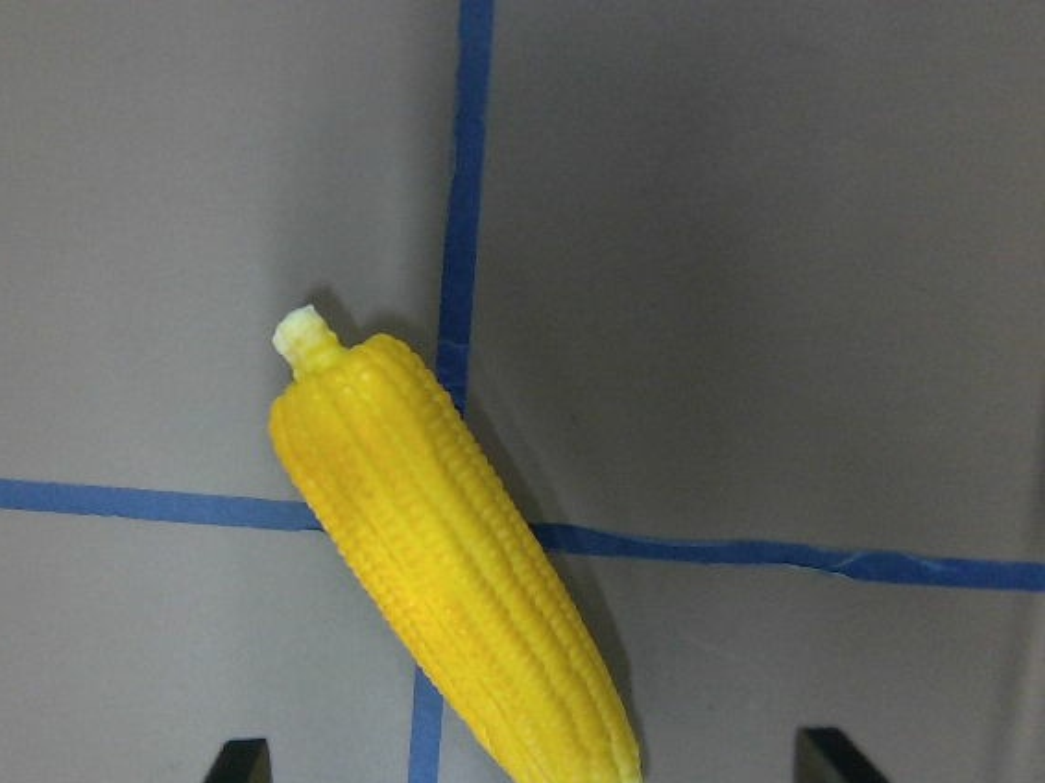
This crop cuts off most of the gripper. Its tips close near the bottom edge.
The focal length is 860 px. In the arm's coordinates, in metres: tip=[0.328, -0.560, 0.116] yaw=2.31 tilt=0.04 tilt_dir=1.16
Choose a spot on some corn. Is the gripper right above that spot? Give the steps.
Corn: at (377, 451)
Spot straight below the gripper: (502, 617)
Offset right in the picture ~ -0.033 m
Offset up in the picture ~ 0.046 m
Picture right, in the arm's axes = (cos(yaw), sin(yaw)) = (cos(2.31), sin(2.31)) = (-0.674, 0.739)
Picture up, in the arm's axes = (-sin(yaw), cos(yaw)) = (-0.739, -0.674)
Move = offset right * picture right + offset up * picture up = -0.033 * (-0.674, 0.739) + 0.046 * (-0.739, -0.674) = (-0.012, -0.055) m
Target = tip + move = (0.328, -0.560) + (-0.012, -0.055) = (0.316, -0.615) m
Distance to move = sqrt((-0.012)**2 + (-0.055)**2) = 0.056 m
Lined up (within 0.02 m)? 0.056 >= 0.02, so no
